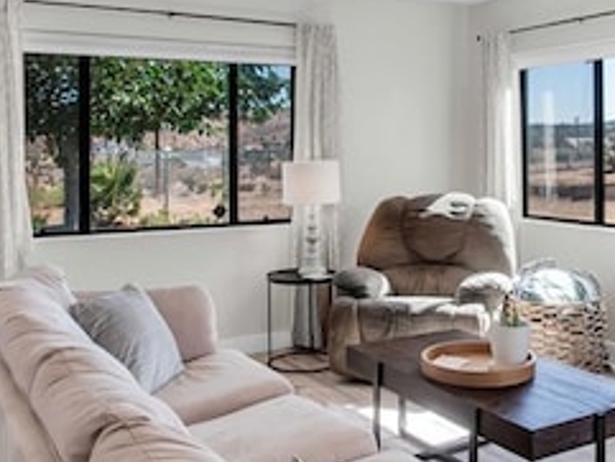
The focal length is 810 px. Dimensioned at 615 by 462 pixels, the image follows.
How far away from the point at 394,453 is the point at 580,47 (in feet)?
11.2

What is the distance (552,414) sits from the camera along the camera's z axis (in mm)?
2531

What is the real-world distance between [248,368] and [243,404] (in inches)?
11.1

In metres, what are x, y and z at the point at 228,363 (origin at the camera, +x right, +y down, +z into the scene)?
(-0.29, 0.52, 3.34)

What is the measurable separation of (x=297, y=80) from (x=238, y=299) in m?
1.49

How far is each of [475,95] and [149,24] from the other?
7.89 ft

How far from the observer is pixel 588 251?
16.7 ft

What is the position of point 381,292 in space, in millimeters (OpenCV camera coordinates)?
(457, 357, 4803)

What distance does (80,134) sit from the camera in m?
5.10

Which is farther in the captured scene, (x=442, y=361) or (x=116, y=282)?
(x=116, y=282)

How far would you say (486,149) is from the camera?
18.8 ft

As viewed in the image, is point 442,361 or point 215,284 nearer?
point 442,361

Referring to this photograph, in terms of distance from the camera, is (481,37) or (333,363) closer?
(333,363)

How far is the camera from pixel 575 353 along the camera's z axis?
458 cm

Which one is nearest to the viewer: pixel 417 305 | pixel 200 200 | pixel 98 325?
pixel 98 325

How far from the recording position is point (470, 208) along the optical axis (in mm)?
5264

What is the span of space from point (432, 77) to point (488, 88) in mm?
490

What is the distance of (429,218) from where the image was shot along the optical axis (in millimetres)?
5322

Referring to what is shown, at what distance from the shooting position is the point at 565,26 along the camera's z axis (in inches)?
198

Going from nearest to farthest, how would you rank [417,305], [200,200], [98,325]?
[98,325] < [417,305] < [200,200]

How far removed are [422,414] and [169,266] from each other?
1984 millimetres

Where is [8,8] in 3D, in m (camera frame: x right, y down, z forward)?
(-1.55, -1.20, 4.61)

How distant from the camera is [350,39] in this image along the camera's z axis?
5617 millimetres
